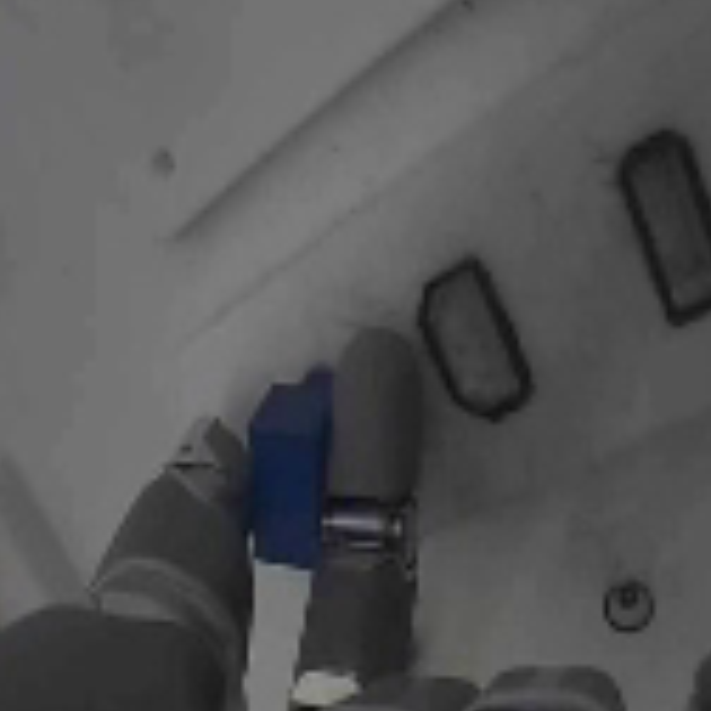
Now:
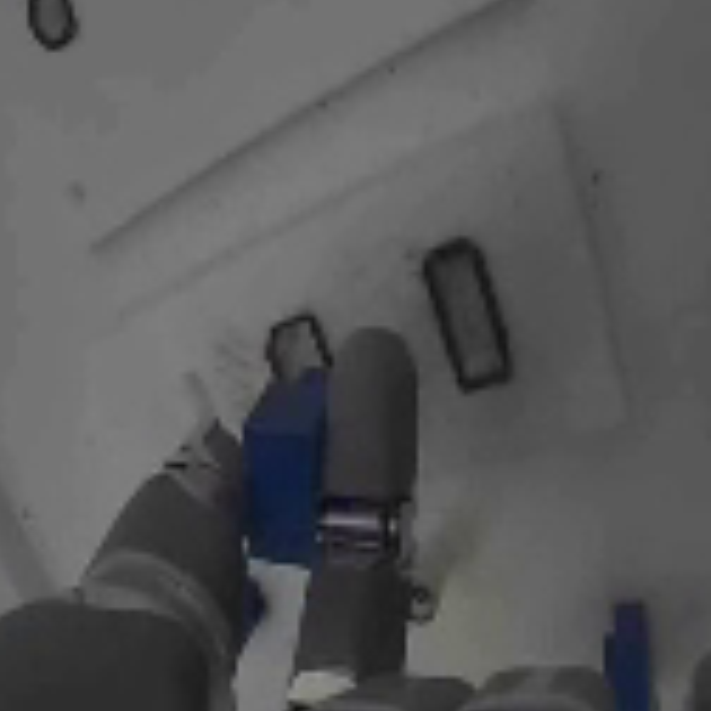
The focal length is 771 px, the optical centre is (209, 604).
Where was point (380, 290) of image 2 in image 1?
[564, 212]
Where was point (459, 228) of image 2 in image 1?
[661, 118]
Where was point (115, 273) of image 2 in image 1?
[210, 264]
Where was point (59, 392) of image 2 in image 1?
[142, 430]
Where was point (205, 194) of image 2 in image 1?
[324, 141]
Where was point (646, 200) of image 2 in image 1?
out of view
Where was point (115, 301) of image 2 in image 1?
[212, 300]
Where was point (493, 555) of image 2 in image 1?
[701, 543]
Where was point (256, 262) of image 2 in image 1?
[402, 205]
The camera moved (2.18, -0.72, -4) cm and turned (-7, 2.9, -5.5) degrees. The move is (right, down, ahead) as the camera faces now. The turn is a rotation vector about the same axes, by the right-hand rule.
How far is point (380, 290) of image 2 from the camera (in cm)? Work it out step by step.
Match in image 1: (564, 212)
Lens distortion: too large to triangulate
Estimated depth ≈ 14.3 cm
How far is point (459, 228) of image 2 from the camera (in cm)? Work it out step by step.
Match in image 1: (661, 118)
Lens distortion: too large to triangulate
Estimated depth ≈ 13.0 cm
